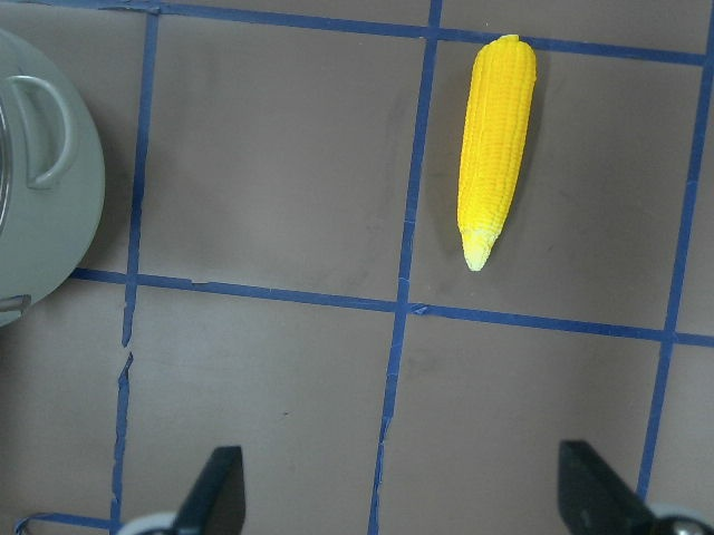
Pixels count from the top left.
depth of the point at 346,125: 0.446 metres
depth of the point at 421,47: 0.438 metres
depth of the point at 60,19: 0.447 metres
